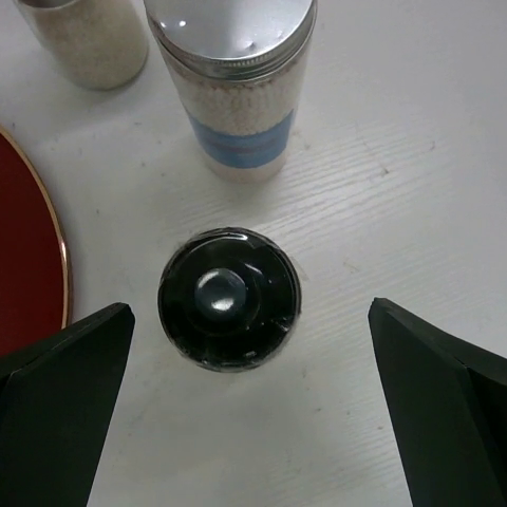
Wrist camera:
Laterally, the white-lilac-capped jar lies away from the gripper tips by 0.004 meters left.
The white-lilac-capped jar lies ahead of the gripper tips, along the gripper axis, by 0.056 meters.
